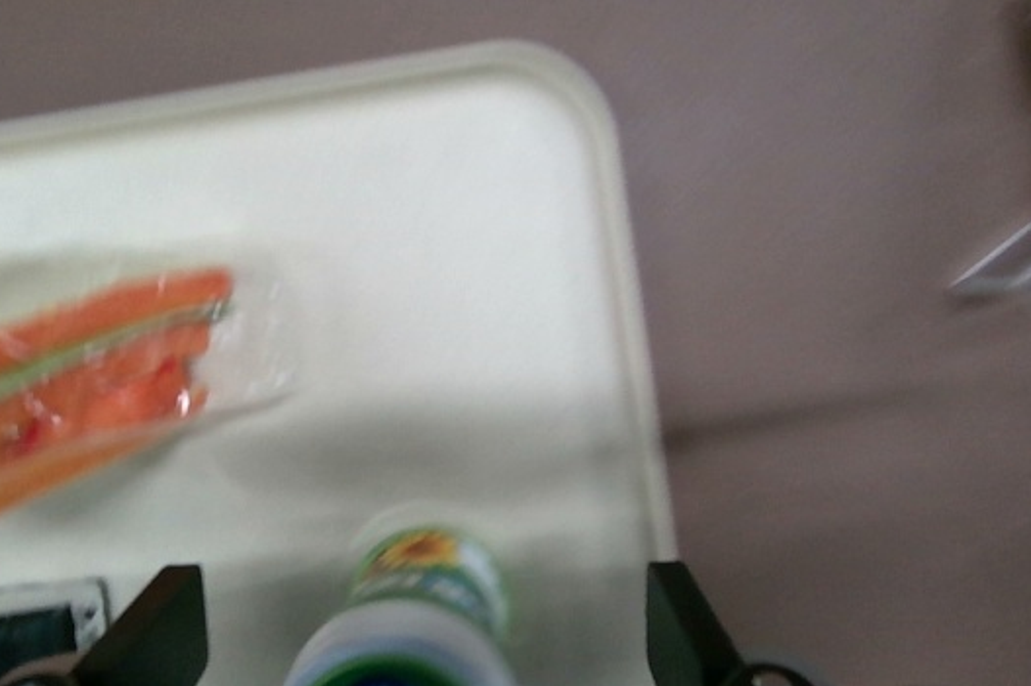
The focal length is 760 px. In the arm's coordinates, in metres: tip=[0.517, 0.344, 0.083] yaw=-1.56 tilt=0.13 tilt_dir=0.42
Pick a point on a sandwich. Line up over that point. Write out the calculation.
Sandwich: pixel (32, 389)
Where the gripper would land: (466, 476)
Error right in the picture ≈ -0.099 m
Error up in the picture ≈ 0.036 m
Picture right, in the arm's axes = (cos(yaw), sin(yaw)) = (cos(-1.56), sin(-1.56)) = (0.011, -1.000)
Picture up, in the arm's axes = (-sin(yaw), cos(yaw)) = (1.000, 0.011)
Move = error right × picture right + error up × picture up = -0.099 × (0.011, -1.000) + 0.036 × (1.000, 0.011) = (0.035, 0.099) m
New position = tip + move = (0.517, 0.344) + (0.035, 0.099) = (0.552, 0.443) m
Length of the move = √(0.035² + 0.099²) = 0.105 m
Lined up before the move (within 0.02 m)? 0.105 ≥ 0.02, so no
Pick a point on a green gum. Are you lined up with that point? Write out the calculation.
Green gum: pixel (403, 673)
Where the gripper would land: (466, 476)
Error right in the picture ≈ -0.006 m
Error up in the picture ≈ -0.021 m
Picture right, in the arm's axes = (cos(yaw), sin(yaw)) = (cos(-1.56), sin(-1.56)) = (0.011, -1.000)
Picture up, in the arm's axes = (-sin(yaw), cos(yaw)) = (1.000, 0.011)
Move = error right × picture right + error up × picture up = -0.006 × (0.011, -1.000) + (-0.021) × (1.000, 0.011) = (-0.021, 0.006) m
New position = tip + move = (0.517, 0.344) + (-0.021, 0.006) = (0.496, 0.350) m
Length of the move = √((-0.021)² + 0.006²) = 0.022 m
Lined up (within 0.02 m)? 0.022 ≥ 0.02, so no
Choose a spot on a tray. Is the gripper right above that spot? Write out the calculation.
Tray: pixel (492, 253)
Where the gripper would land: (466, 476)
Error right in the picture ≈ 0.010 m
Error up in the picture ≈ 0.071 m
Picture right, in the arm's axes = (cos(yaw), sin(yaw)) = (cos(-1.56), sin(-1.56)) = (0.011, -1.000)
Picture up, in the arm's axes = (-sin(yaw), cos(yaw)) = (1.000, 0.011)
Move = error right × picture right + error up × picture up = 0.010 × (0.011, -1.000) + 0.071 × (1.000, 0.011) = (0.071, -0.009) m
New position = tip + move = (0.517, 0.344) + (0.071, -0.009) = (0.588, 0.335) m
Length of the move = √(0.071² + (-0.009)²) = 0.072 m
Lined up (within 0.02 m)? 0.072 ≥ 0.02, so no
